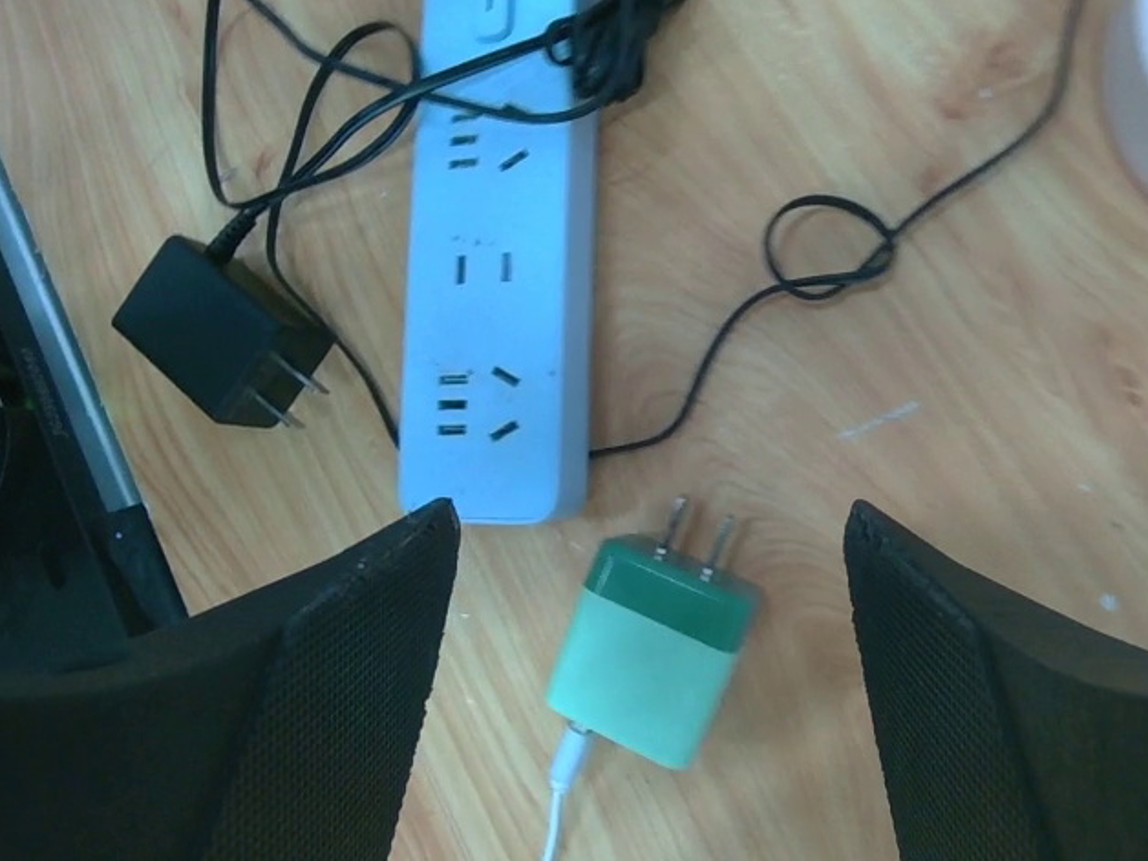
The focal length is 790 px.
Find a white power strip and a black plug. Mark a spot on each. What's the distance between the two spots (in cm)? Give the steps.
White power strip: at (501, 231), depth: about 20.1 cm
Black plug: at (211, 322), depth: about 22.3 cm
Offset across the image: about 9.1 cm
Depth offset = 22.3 - 20.1 = 2.2 cm
Distance = sqrt(offset across the image^2 + depth offset^2) = sqrt(9.1^2 + 2.2^2) = 9.4 cm
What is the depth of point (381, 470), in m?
0.236
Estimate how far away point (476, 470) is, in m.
0.196
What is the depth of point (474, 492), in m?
0.196
